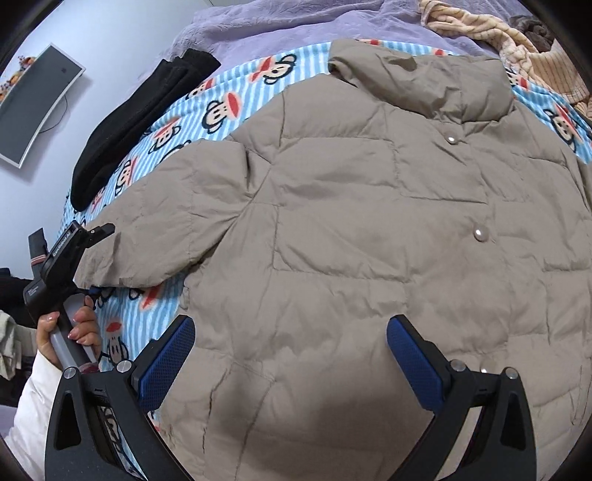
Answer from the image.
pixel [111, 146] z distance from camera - 33.8 cm.
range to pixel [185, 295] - 20.1 cm.
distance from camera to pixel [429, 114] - 16.7 cm.
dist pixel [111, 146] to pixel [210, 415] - 52.1 cm.
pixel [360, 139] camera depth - 18.1 cm.
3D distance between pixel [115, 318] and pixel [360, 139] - 38.0 cm.
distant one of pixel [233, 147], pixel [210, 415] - Pixel [233, 147].
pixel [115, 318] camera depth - 25.2 cm.
